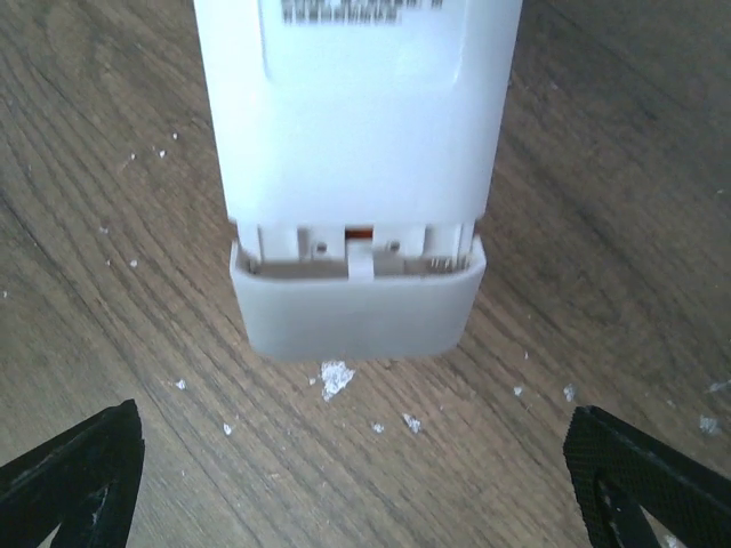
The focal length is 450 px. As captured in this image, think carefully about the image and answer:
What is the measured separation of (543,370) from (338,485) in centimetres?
11.2

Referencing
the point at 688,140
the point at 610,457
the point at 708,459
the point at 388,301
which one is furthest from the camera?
the point at 688,140

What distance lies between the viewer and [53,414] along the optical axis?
22.6 centimetres

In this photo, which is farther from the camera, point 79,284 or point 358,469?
point 79,284

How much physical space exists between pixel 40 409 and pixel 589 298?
11.10 inches

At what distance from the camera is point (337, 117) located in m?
0.08

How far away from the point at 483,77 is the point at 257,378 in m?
0.18

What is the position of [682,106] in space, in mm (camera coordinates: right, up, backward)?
(163, 85, -225)

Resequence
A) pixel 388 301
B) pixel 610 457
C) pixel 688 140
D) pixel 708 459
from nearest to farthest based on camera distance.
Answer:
1. pixel 610 457
2. pixel 388 301
3. pixel 708 459
4. pixel 688 140

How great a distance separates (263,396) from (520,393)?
4.89 inches

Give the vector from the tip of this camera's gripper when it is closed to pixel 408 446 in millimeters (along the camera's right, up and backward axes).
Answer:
(20, -48, -116)

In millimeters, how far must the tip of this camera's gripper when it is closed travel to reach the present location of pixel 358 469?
130

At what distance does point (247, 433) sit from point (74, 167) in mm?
174

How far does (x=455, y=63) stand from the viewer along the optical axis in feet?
0.24

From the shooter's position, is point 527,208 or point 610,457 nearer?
point 610,457

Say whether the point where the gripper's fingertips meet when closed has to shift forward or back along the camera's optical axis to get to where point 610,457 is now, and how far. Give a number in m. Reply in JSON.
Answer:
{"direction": "back", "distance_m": 0.022}

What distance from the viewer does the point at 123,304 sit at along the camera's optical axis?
0.23m

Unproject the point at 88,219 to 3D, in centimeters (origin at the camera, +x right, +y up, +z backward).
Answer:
(-14.9, 2.9, -23.9)

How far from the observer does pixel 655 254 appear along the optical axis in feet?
0.71

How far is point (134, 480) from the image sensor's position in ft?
0.28

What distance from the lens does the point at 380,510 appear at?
8.18 inches

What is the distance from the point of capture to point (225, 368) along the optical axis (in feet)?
0.73

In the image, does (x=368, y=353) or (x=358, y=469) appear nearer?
(x=368, y=353)

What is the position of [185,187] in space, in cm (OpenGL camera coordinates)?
(-9.5, 4.6, -23.8)

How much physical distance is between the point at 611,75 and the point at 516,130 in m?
0.06

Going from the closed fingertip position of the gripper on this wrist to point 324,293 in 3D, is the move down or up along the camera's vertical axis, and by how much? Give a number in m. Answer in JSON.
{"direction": "up", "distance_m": 0.030}

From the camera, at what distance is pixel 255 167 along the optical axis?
8.1 cm
